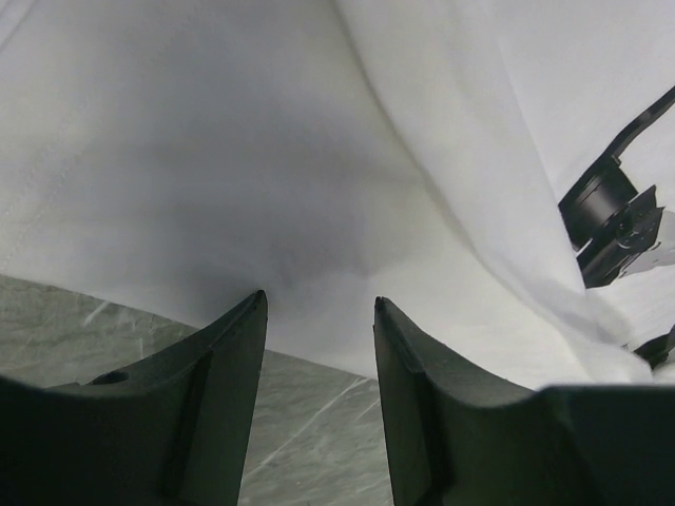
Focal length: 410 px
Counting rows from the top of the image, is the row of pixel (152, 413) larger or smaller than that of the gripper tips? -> larger
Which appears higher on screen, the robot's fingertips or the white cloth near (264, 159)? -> the white cloth near (264, 159)
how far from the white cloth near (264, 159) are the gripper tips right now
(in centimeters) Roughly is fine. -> 5 cm
